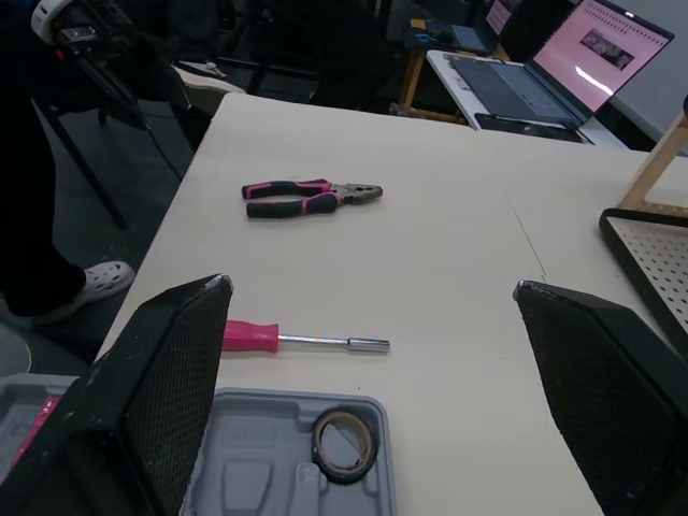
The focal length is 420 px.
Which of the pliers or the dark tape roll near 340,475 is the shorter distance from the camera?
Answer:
dark tape roll
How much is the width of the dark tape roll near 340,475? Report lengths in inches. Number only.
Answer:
1.7
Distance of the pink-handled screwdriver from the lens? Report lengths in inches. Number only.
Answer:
12.2
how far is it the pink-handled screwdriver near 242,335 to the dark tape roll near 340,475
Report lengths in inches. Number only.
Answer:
4.7
